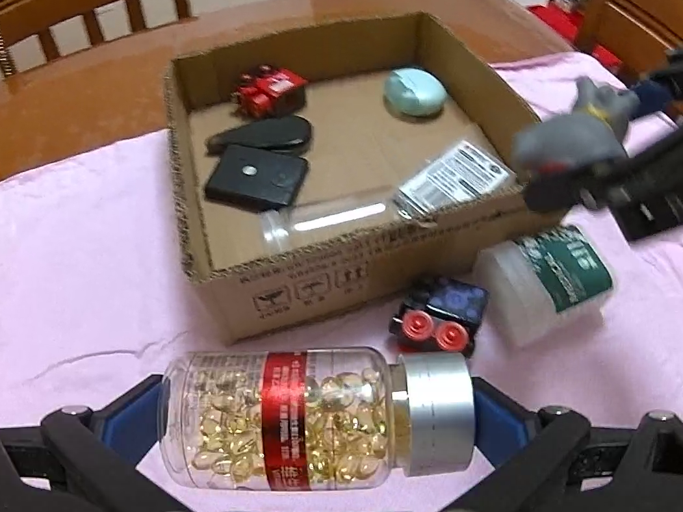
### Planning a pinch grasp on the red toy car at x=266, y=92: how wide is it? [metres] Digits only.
0.062

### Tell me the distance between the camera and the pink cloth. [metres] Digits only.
0.322

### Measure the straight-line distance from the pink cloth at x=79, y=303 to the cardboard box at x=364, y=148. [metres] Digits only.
0.250

